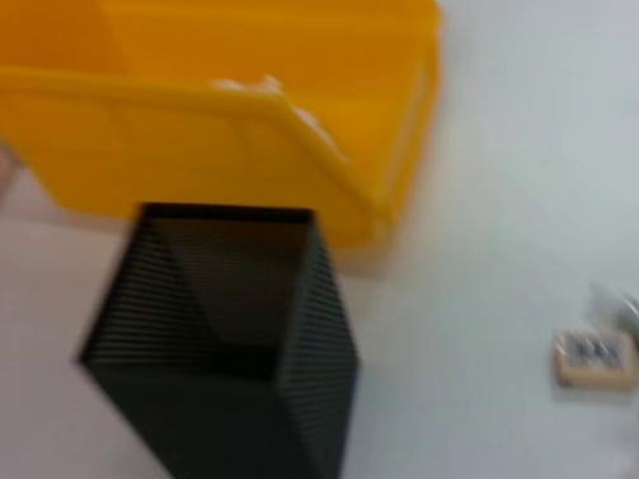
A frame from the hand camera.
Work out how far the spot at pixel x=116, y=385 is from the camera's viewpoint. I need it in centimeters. The camera is 26.5 cm from the spot at pixel x=116, y=385.
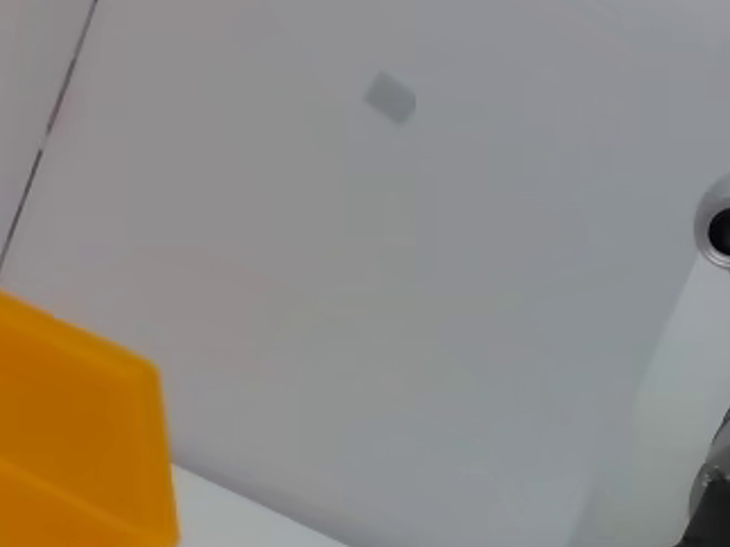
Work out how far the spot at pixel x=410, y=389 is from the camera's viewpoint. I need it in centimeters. The camera is 84.9 cm from the spot at pixel x=410, y=389.
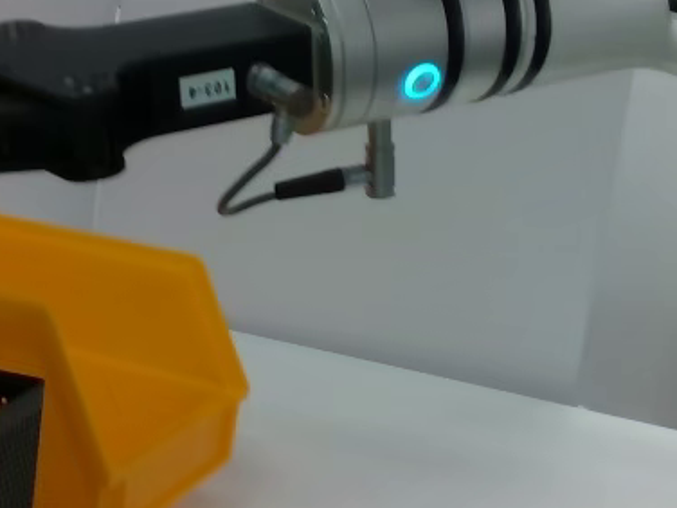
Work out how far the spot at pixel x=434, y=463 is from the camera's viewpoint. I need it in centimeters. The camera is 65.7 cm from the spot at pixel x=434, y=463.
